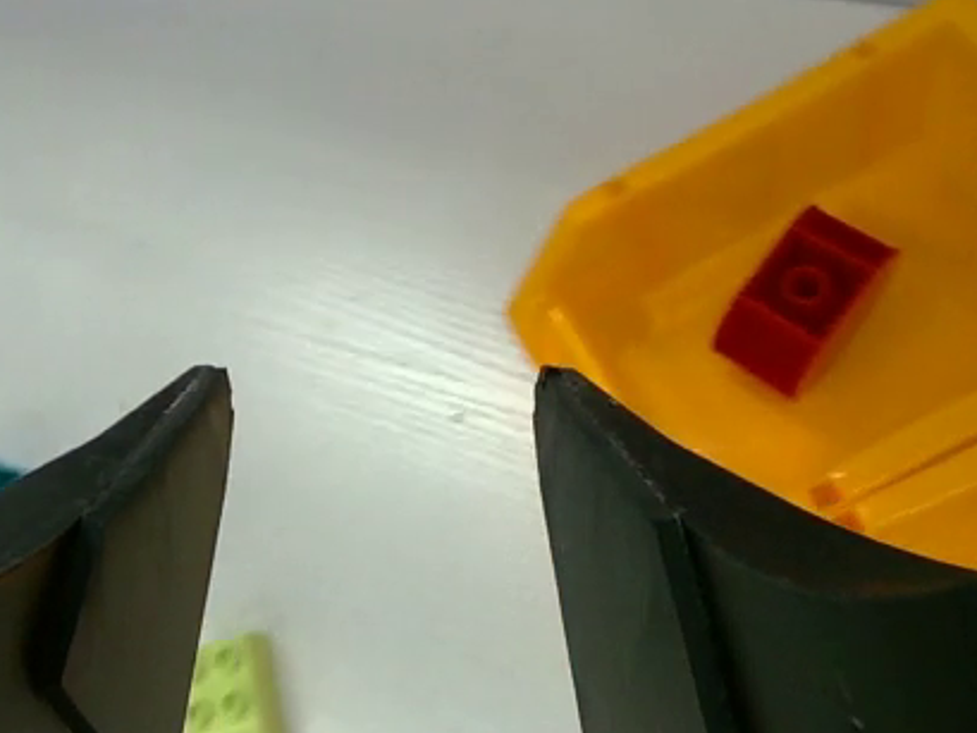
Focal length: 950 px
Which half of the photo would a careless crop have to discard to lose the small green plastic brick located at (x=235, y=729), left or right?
left
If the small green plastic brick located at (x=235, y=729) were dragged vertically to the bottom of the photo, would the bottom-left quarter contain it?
yes
